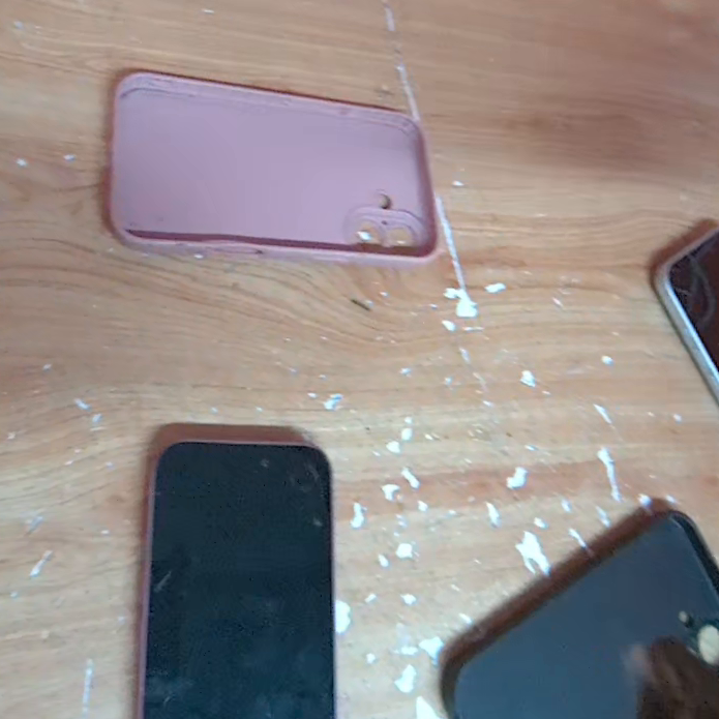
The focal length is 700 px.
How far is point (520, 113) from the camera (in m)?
0.382
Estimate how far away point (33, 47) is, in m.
0.297
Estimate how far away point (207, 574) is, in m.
0.251
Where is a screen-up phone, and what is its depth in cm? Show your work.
Position in the image: (237, 672)
Opposite edges: (137, 675), (334, 675)
Size in the image = 334 - 137 = 197 px
Physical size ~ 7.1 cm
Distance = focal length * physical size / size in the image = 700 * 7.1 / 197 = 25.2 cm
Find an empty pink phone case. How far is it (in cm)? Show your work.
Position in the image: (266, 168)
Opposite edges: (108, 156), (430, 180)
Size in the image = sqrt((430 - 108)**2 + (180 - 156)**2) = 323 px
Physical size ~ 15.5 cm
Distance = focal length * physical size / size in the image = 700 * 15.5 / 323 = 33.6 cm
